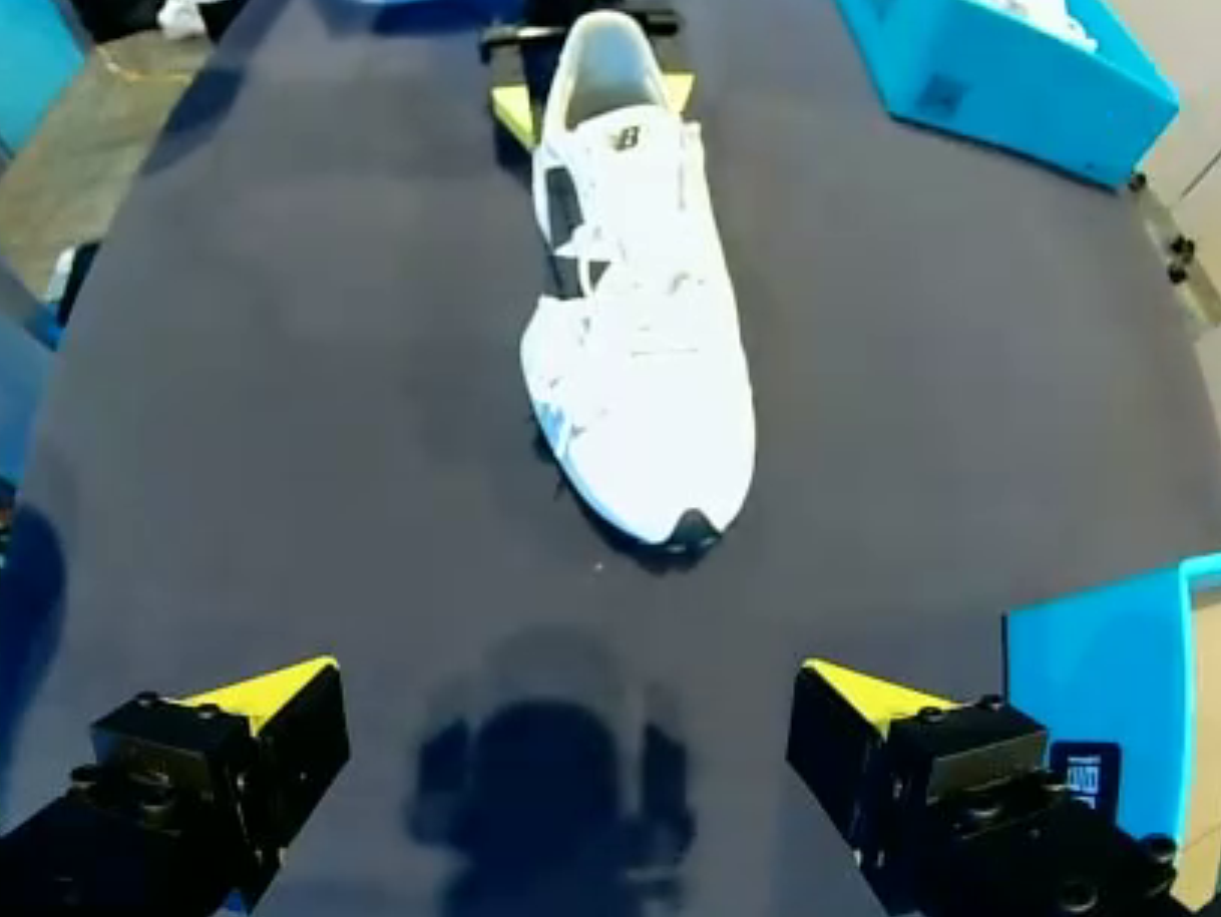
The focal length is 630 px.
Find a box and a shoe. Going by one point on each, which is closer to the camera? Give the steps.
Box: at (960, 64), depth ≈ 37.3 cm
Shoe: at (633, 347), depth ≈ 28.3 cm
Comparison: 28.3 < 37.3
Closer: shoe
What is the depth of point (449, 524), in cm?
32.0
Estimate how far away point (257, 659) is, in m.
0.29
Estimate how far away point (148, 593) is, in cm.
30.0
